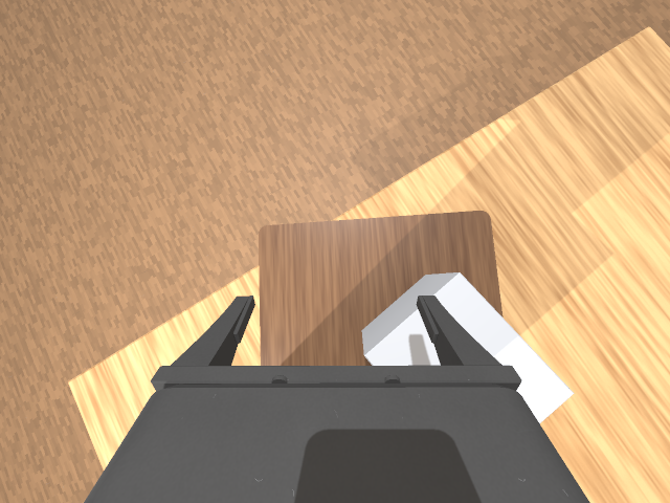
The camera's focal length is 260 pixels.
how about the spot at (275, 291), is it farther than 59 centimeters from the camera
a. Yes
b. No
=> b.
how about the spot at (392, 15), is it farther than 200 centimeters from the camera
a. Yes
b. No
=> b.
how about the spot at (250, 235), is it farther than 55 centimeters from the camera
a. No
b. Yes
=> b.
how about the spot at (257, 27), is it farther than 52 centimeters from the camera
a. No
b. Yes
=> b.
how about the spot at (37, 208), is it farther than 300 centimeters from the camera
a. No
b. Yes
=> a.
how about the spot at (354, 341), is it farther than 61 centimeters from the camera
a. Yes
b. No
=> b.
